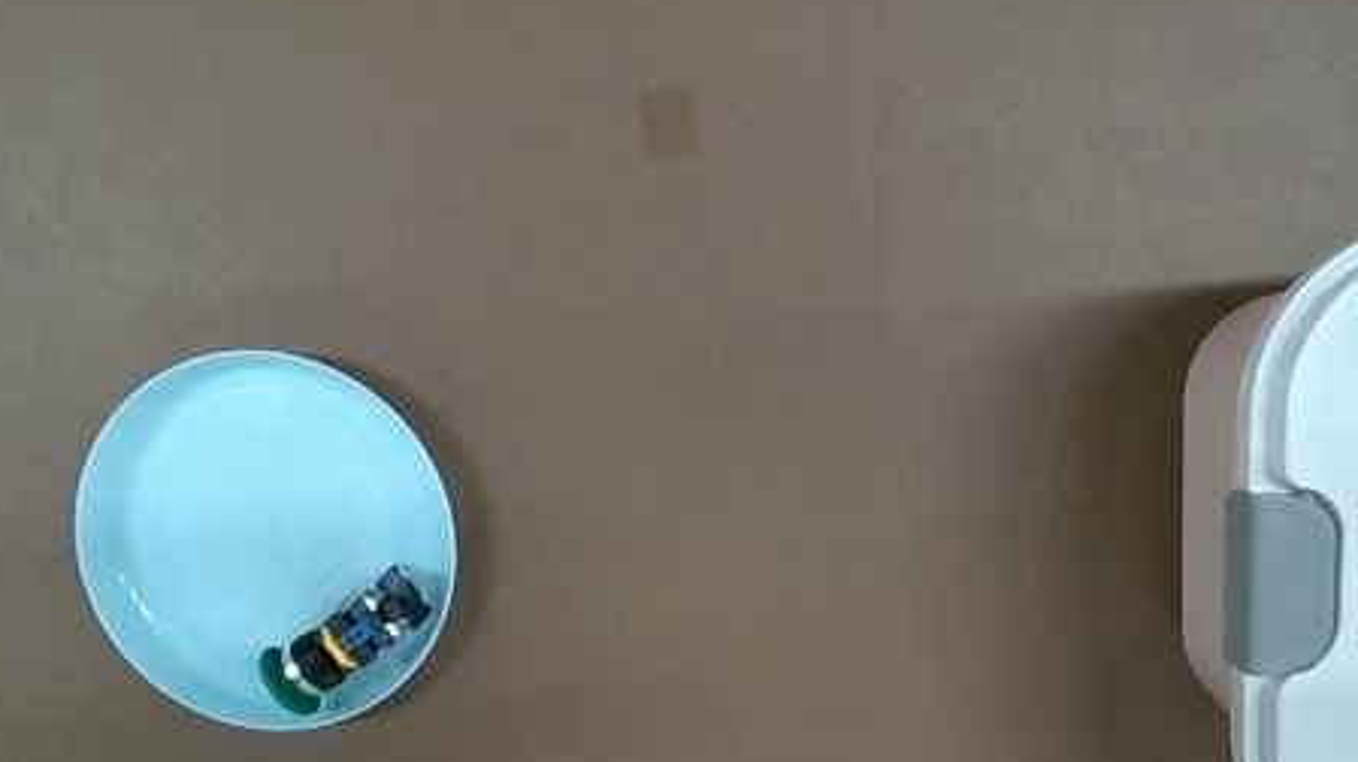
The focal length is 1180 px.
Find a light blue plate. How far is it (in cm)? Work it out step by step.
Position in the image: (252, 491)
Edge pixels: (77, 541), (455, 541)
Size in pixels = 455 - 77 = 378 px
Real size ~ 18.5 cm
Depth = focal length * real size / size in pixels = 1180 * 18.5 / 378 = 57.8 cm
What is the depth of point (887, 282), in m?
0.538
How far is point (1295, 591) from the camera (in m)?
0.402
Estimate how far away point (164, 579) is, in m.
0.577
